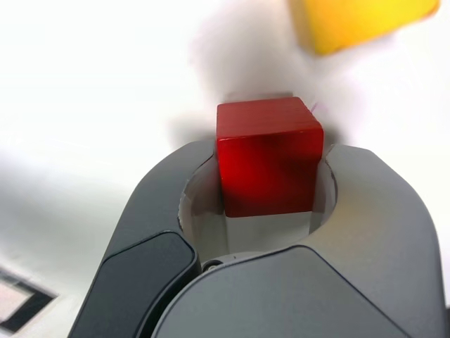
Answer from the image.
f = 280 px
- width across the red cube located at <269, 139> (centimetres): 3.9
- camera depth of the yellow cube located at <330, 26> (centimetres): 9.3
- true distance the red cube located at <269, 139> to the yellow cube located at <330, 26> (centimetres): 4.3
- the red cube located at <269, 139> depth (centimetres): 9.9
